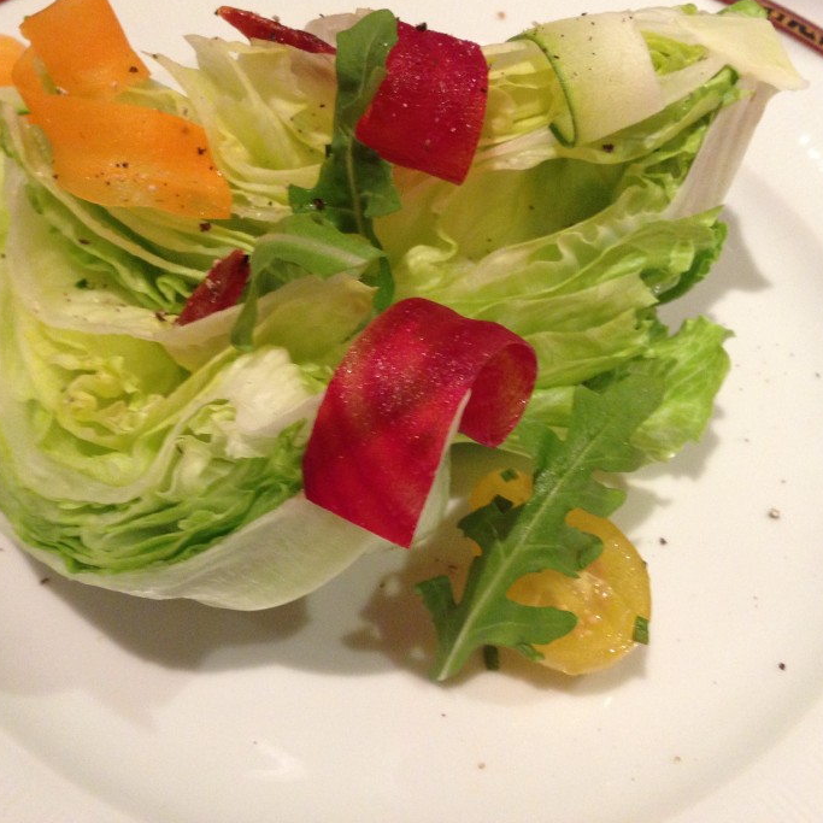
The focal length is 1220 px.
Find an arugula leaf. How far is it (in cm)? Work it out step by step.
Pixel: (542, 527)
Endpoints: (439, 680), (644, 371)
Size in pixels = √((644 − 439)² + (680 − 371)²) = 371 px
Actual size ≈ 5.5 cm
Depth = focal length × actual size ÷ size in pixels = 1220 × 5.5 ÷ 371 = 18.1 cm
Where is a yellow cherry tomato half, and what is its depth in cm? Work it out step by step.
Pixel: (586, 594)
Endpoints: (506, 470), (624, 653)
Size in pixels = √((624 − 506)² + (653 − 470)²) = 218 px
Actual size ≈ 3.4 cm
Depth = focal length × actual size ÷ size in pixels = 1220 × 3.4 ÷ 218 = 19.0 cm
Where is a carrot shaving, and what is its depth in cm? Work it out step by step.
Pixel: (111, 124)
Endpoints: (28, 18), (203, 218)
Size in pixels = √((203 − 28)² + (218 − 18)²) = 266 px
Actual size ≈ 3.9 cm
Depth = focal length × actual size ÷ size in pixels = 1220 × 3.9 ÷ 266 = 17.9 cm
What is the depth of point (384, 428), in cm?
16.4
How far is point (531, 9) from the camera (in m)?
0.26
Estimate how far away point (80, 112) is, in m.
0.18
